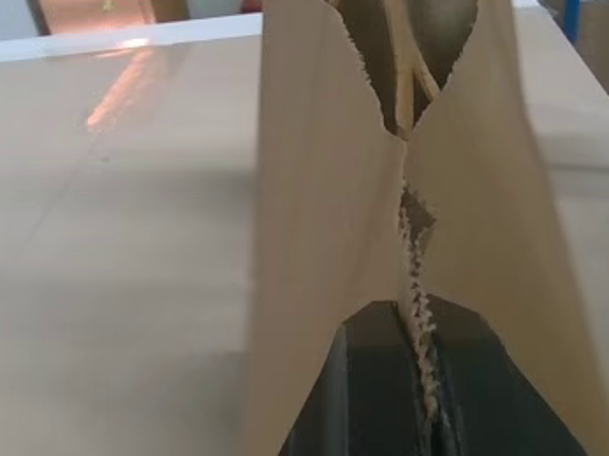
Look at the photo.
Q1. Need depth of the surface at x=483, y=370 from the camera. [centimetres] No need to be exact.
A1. 7 centimeters from the camera.

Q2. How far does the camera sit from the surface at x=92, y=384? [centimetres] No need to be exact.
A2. It's roughly 29 centimeters from the lens.

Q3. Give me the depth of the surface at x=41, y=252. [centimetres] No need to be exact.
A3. About 40 centimeters.

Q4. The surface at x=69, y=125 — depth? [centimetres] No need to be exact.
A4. Its depth is about 56 centimeters.

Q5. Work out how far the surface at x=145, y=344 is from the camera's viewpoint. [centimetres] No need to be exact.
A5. Around 31 centimeters.

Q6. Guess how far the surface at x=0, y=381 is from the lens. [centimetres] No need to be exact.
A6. Close to 31 centimeters.

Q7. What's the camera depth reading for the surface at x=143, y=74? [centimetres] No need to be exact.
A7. Close to 64 centimeters.

